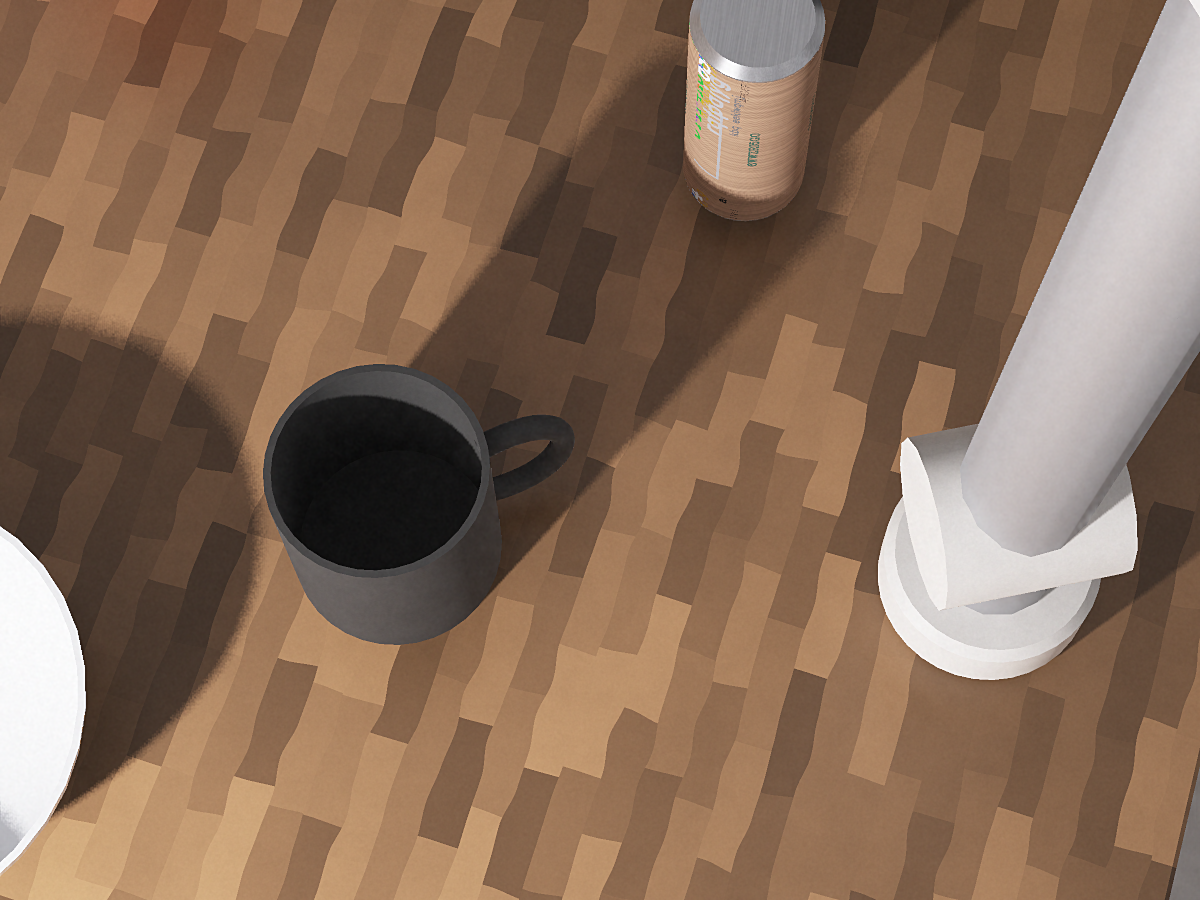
1. What distance is the mug at [396, 498] from the camera at?
[a] 104.3 cm
[b] 67.4 cm
[c] 43.5 cm
[d] 161.5 cm
a
2. What depth does the camera see pixel [724, 485] at?
[a] 104.8 cm
[b] 55.0 cm
a
3. Where along the depth axis is pixel [272, 661], counting from the camera?
[a] 464.2 cm
[b] 102.4 cm
[c] 48.1 cm
[d] 218.0 cm
b
4. So how far away from us is the can at [750, 102] in this picture?
[a] 147.7 cm
[b] 222.0 cm
[c] 98.2 cm
[d] 333.8 cm
c
5. The mug at [396, 498] from pixel [724, 485], distance?
[a] 19.8 cm
[b] 13.7 cm
[c] 28.5 cm
[d] 41.0 cm
b
6. Based on this photo, what's the distance between pixel [948, 575] and the can at [750, 102]?
[a] 10.7 cm
[b] 20.6 cm
[c] 39.9 cm
b
7. What's the range from the camera to pixel [832, 21]?
[a] 53.1 cm
[b] 112.2 cm
[c] 77.2 cm
[d] 163.2 cm
b
